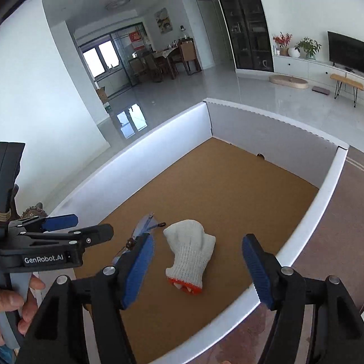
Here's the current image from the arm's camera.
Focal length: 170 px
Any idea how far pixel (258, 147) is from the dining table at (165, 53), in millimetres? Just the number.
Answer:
3861
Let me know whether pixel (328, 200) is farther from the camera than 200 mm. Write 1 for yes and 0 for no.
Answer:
0
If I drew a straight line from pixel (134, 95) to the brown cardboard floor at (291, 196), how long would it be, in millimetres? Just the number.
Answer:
3904
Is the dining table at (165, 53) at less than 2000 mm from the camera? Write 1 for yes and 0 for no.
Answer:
0
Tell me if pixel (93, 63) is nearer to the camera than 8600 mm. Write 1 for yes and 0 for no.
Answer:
1
